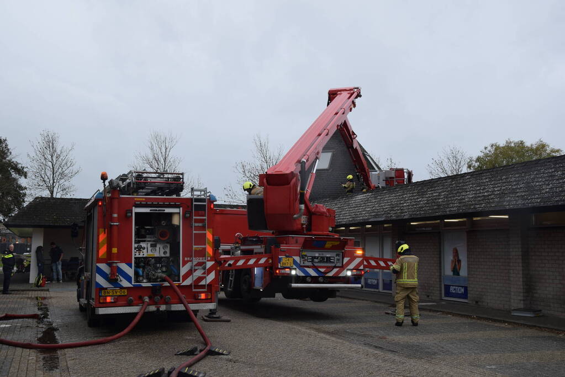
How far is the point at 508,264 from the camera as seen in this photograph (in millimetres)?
13609

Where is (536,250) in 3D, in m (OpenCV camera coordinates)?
(6.01, 1.48, 13.05)

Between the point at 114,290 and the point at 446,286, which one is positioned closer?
the point at 114,290

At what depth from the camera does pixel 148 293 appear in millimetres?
10078

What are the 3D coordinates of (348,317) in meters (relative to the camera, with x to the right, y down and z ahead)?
(1.54, 3.04, 12.98)

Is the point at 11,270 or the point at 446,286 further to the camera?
the point at 11,270

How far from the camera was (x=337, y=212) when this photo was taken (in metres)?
20.7

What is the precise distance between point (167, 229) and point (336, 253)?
4.20 m

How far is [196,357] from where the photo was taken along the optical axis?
7.66 m

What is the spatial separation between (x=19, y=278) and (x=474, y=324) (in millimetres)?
23605

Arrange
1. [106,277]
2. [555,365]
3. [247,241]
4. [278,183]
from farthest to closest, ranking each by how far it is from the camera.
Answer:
[247,241]
[278,183]
[106,277]
[555,365]

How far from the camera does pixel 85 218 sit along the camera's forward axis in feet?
40.1

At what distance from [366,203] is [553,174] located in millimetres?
7542

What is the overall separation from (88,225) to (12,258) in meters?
8.78

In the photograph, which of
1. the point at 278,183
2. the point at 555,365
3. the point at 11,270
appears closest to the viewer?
the point at 555,365

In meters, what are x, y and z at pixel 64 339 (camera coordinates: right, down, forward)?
(-3.81, 2.63, 9.64)

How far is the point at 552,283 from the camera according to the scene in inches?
493

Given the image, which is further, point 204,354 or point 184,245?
point 184,245

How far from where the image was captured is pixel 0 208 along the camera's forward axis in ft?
92.1

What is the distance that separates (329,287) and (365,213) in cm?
630

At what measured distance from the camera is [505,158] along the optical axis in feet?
161

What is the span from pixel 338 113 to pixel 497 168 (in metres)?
4.51

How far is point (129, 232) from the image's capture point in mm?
10062
